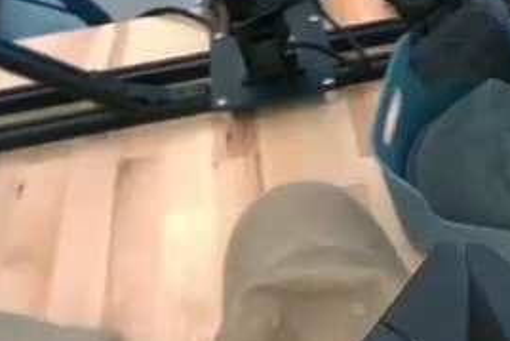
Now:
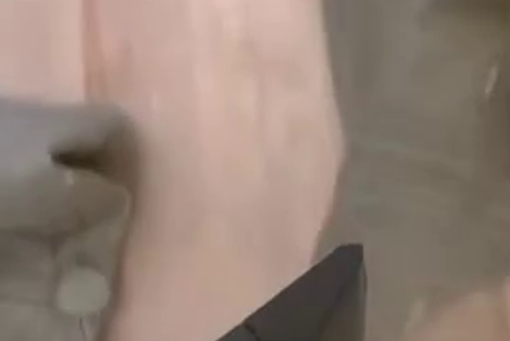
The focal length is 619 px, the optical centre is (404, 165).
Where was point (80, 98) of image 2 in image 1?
[99, 325]
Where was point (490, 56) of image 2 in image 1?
[271, 311]
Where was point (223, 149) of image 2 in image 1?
out of view
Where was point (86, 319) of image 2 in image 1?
out of view
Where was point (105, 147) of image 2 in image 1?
out of view
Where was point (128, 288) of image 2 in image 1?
out of view
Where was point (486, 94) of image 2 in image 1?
[269, 327]
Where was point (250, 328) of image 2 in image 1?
on the gripper
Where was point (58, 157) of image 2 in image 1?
out of view
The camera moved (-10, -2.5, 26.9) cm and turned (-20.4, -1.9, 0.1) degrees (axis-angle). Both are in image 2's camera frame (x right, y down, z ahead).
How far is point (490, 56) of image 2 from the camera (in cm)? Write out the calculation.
Same point in image 1: (271, 311)
Lens distortion: small
With the camera's turn undone = (271, 311) rotated by (20.4, 1.9, -0.1) degrees = (295, 88)
Disparity in x = 295 − 490 = -195 px
Pixels from centre = 295 − 404 = -109 px
Depth = (focal length × move right − pixels from centre × move ahead) ÷ disparity = (619 × (-10) − (-109) × 26.9) ÷ (-195) = (-6190 − (-2932.1)) ÷ (-195) = -3257.9 ÷ (-195) = 16.7 cm
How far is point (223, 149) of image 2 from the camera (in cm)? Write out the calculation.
Same point in image 1: out of view, so can't triangulate
Estimated depth ≈ 22.9 cm
